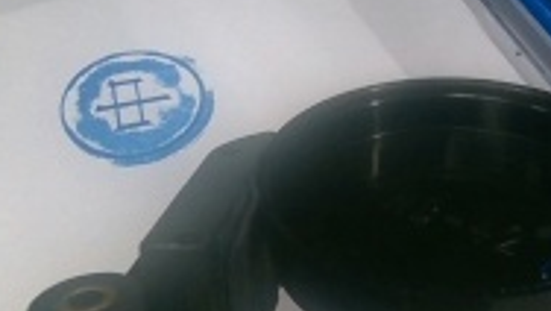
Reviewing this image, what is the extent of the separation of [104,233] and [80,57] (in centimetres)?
6.2

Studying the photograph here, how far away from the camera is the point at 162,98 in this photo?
0.644 feet

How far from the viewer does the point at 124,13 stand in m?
0.217

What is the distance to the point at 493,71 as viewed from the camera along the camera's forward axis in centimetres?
19.9

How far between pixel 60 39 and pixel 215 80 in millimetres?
50

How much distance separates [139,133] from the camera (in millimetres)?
189

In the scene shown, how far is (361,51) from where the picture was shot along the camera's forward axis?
0.206 meters

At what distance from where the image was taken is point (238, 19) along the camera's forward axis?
0.703 feet

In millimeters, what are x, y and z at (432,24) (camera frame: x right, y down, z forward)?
(53, -45, 212)

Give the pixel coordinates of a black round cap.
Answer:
(458, 218)

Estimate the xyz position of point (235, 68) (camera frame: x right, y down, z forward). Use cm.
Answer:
(-1.1, -2.7, 20.2)

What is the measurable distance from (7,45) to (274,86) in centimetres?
8.1

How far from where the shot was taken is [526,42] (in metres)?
0.201

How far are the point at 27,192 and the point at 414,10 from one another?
0.430ft

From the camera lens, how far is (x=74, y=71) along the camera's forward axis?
203 millimetres
